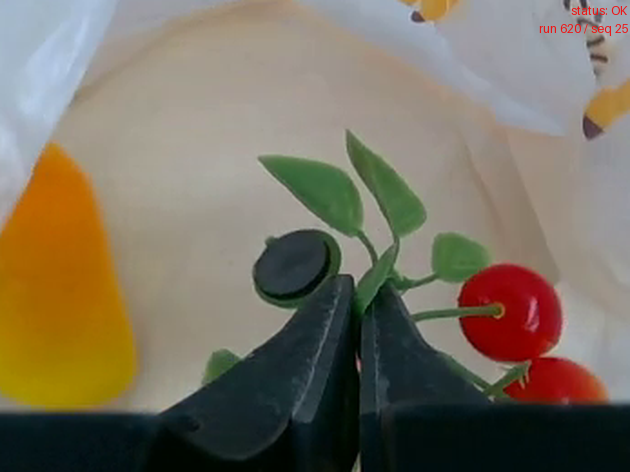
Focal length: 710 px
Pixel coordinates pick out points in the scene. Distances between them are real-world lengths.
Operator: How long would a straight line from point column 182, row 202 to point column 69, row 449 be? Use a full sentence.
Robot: From point column 182, row 202 to point column 69, row 449 it is 29.3cm.
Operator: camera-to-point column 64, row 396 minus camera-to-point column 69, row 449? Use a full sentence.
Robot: Measured from the camera, point column 64, row 396 sits behind point column 69, row 449 by 21.3cm.
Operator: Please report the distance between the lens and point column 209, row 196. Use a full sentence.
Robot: The camera sees point column 209, row 196 at a depth of 33.1cm.
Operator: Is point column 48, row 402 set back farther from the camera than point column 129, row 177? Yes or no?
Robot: No.
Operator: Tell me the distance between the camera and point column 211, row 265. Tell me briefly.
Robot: Point column 211, row 265 appears at a camera distance of 31.9cm.
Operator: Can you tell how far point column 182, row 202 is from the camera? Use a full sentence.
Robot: The camera sees point column 182, row 202 at a depth of 32.7cm.
